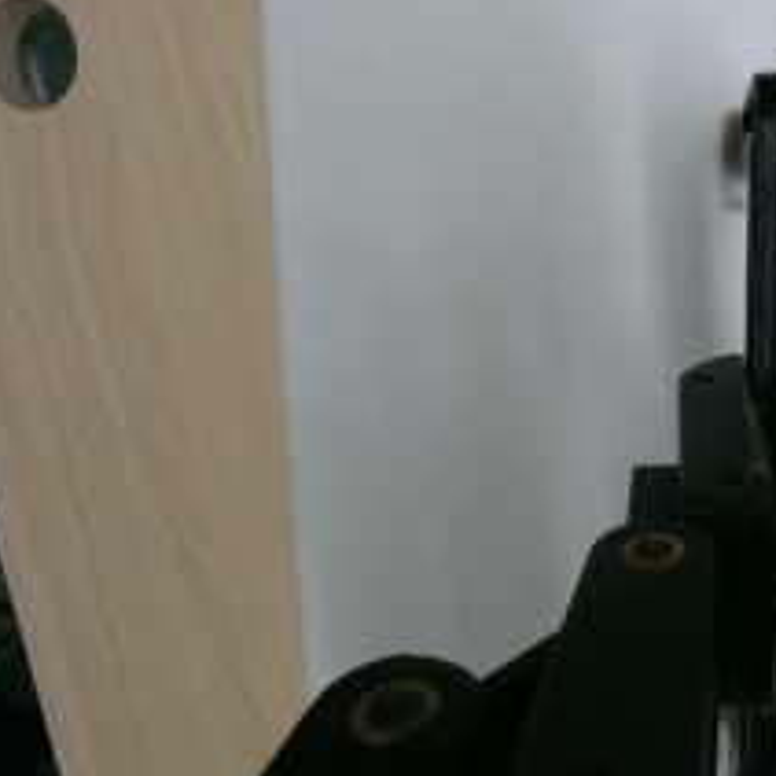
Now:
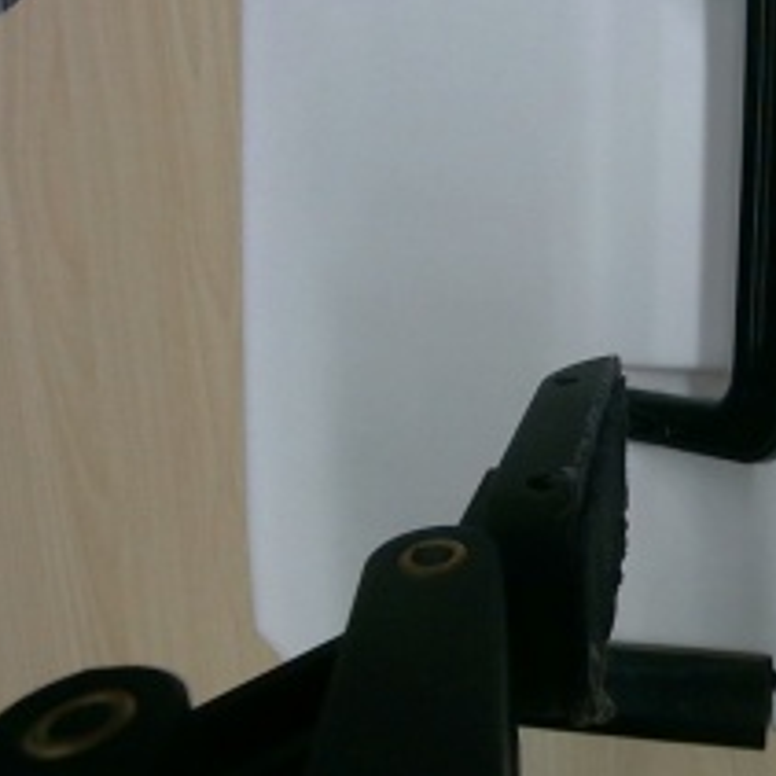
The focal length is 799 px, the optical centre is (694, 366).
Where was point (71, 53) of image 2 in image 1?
[123, 136]
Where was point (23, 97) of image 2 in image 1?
[83, 183]
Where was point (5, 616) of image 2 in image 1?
[128, 665]
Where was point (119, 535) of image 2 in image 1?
[223, 584]
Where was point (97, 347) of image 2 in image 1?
[182, 413]
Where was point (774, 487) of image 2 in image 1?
out of view
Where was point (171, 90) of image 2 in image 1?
[222, 164]
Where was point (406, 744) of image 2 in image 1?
on the gripper
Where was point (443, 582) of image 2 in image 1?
on the gripper
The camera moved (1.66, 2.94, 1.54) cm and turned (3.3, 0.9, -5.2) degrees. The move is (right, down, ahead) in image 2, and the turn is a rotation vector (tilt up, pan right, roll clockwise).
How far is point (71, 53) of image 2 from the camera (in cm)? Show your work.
Match in image 1: (123, 136)
Lens distortion: too large to triangulate
Depth by eye: about 33.6 cm
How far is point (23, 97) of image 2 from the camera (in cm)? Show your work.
Match in image 1: (83, 183)
Lens distortion: too large to triangulate
Depth by eye: about 34.1 cm
